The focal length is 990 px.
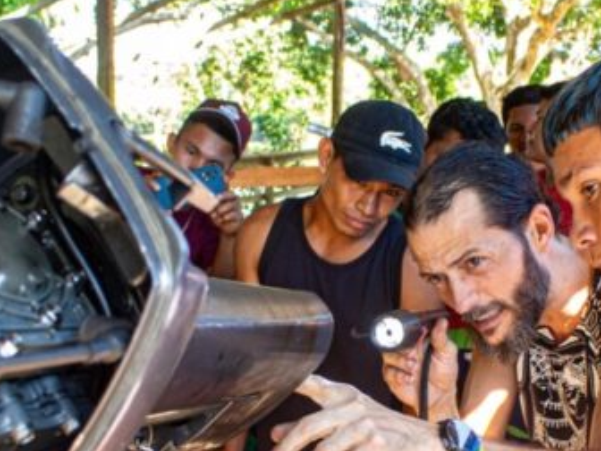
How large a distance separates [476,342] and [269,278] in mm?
770

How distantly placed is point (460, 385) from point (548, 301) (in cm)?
47

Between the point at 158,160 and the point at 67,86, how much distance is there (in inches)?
4.2

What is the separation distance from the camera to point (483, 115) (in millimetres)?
4315

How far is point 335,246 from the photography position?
3.01 m

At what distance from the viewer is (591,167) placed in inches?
60.4

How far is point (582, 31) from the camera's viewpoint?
633 inches

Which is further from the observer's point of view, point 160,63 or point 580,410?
point 160,63

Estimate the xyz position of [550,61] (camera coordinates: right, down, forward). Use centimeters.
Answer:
(432, -282, 1710)

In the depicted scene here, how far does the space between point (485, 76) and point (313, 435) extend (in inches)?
577

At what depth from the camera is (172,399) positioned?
1.15 metres

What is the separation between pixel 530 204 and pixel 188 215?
5.02 ft

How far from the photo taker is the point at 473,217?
2.36 m

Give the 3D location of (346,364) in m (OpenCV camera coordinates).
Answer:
(0.13, 0.41, 2.90)

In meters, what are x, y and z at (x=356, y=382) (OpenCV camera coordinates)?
(0.16, 0.46, 2.87)

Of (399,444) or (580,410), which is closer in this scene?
(399,444)

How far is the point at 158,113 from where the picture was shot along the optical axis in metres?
17.9

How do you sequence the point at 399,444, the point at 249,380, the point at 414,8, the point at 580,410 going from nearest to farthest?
the point at 249,380 < the point at 399,444 < the point at 580,410 < the point at 414,8

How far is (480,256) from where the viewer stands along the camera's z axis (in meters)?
2.35

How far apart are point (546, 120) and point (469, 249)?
73 centimetres

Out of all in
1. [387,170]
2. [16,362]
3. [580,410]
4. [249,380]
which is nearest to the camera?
[16,362]

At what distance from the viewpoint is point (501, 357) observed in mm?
2398

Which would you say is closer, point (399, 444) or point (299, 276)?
point (399, 444)
